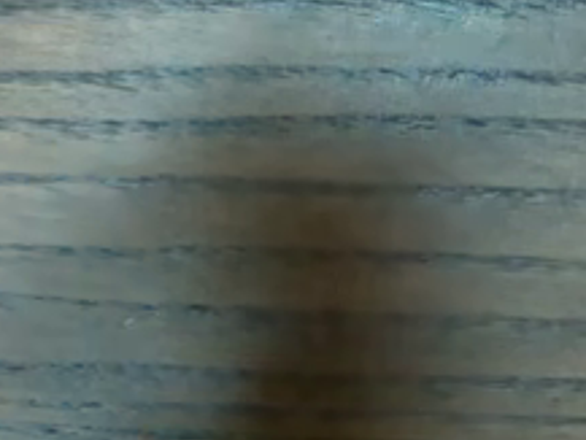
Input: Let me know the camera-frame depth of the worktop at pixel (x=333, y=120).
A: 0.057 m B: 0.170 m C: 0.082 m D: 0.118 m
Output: D: 0.118 m
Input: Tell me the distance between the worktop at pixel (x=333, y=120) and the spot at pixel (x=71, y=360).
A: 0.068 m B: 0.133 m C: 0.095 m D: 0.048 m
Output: D: 0.048 m
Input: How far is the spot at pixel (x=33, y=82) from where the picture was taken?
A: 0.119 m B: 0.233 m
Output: A: 0.119 m
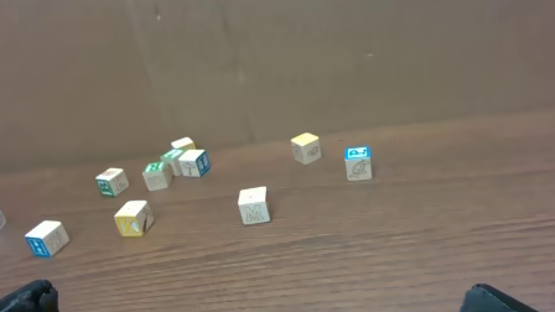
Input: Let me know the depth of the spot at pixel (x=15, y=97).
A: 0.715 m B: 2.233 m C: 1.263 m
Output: A: 0.715 m
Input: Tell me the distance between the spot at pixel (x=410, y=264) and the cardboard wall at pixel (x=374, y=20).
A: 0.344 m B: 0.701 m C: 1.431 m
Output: A: 0.344 m
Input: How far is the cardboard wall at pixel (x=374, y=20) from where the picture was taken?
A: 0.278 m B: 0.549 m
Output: B: 0.549 m
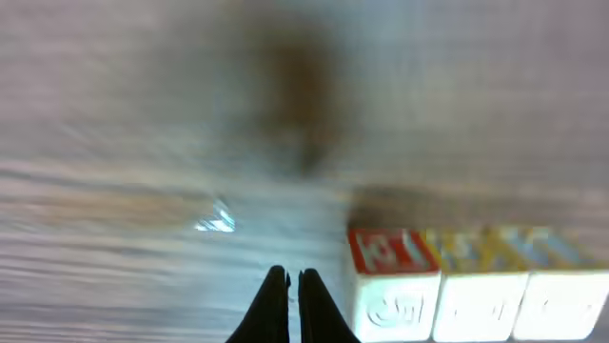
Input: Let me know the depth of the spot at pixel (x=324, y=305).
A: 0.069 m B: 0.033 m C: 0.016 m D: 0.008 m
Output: A: 0.069 m
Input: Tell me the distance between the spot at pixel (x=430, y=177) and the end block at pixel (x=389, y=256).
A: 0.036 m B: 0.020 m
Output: A: 0.036 m
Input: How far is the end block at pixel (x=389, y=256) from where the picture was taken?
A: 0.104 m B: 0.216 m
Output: A: 0.104 m
